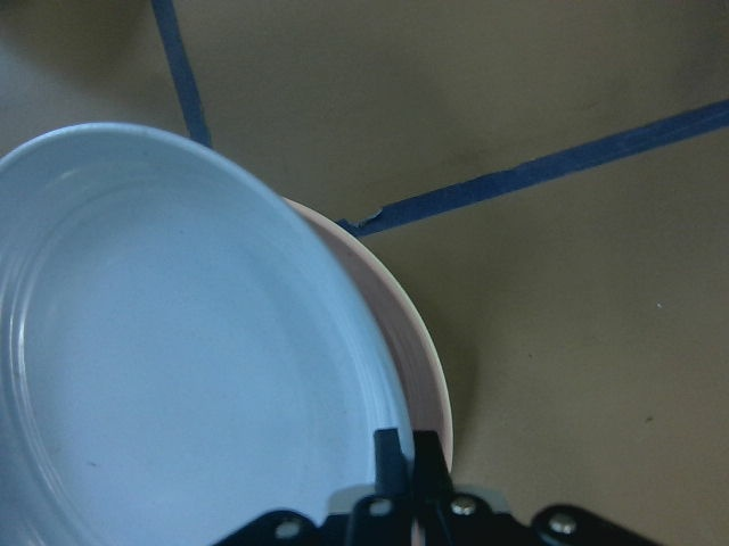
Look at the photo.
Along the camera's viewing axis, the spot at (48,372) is 0.188 m out.
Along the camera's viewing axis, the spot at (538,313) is 0.215 m out.
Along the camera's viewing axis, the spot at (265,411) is 0.168 m out.
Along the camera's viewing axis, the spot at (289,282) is 0.156 m out.
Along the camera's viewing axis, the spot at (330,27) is 0.224 m out.
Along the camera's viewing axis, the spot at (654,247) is 0.206 m out.
